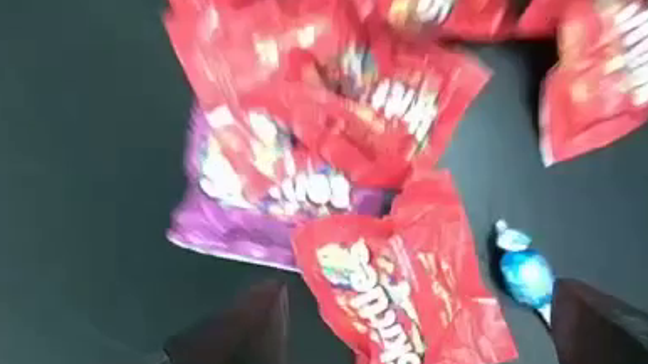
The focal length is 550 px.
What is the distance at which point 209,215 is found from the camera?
0.709 ft

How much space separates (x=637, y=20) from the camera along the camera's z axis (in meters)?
0.20

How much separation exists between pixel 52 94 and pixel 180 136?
5.2 cm

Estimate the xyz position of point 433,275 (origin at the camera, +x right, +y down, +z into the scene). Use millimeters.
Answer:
(43, 36, 207)

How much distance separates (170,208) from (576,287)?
0.548 feet

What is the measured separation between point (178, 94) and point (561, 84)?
153mm

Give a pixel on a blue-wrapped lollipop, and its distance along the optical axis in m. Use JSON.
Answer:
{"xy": [522, 270], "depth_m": 0.214}

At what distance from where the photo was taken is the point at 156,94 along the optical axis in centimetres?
22.5

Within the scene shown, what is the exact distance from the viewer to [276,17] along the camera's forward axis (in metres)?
0.21

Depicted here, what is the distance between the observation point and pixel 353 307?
0.683 feet

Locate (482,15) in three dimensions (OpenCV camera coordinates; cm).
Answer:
(6.2, -6.4, 21.0)

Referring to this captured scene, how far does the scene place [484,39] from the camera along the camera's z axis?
0.739 feet

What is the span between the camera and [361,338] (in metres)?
0.21

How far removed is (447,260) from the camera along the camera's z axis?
208 mm

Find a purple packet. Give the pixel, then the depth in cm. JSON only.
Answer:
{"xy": [232, 193], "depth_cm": 21.5}

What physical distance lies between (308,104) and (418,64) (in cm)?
4.5
